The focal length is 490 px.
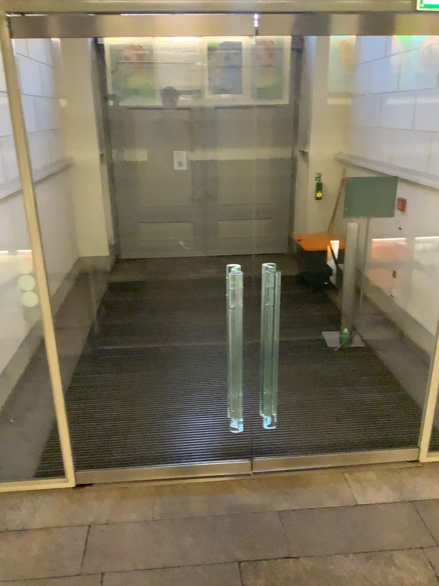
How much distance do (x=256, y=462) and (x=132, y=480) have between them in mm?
890

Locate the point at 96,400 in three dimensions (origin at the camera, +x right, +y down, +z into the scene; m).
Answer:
(-1.11, 1.03, 4.39)

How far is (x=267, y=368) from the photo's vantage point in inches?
192

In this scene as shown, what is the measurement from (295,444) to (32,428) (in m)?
2.13

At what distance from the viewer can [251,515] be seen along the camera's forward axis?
10.2 feet

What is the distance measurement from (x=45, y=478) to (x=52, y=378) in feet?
2.92

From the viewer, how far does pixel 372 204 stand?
489 cm

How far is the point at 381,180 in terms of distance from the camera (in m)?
4.82

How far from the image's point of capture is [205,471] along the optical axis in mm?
3486

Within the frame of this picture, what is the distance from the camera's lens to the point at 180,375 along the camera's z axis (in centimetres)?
482

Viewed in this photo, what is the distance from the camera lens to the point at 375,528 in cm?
300

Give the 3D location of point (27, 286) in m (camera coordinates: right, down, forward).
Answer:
(-1.89, 0.00, 4.80)

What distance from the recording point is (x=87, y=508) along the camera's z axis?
3.19 metres

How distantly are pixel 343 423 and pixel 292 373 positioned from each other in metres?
0.90

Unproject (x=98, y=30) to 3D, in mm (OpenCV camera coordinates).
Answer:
(-617, -1315, 2490)

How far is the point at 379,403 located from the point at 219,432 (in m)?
1.46

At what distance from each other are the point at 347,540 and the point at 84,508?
1.68 m

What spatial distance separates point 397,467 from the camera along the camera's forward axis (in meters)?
3.50

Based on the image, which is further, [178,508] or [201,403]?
[201,403]
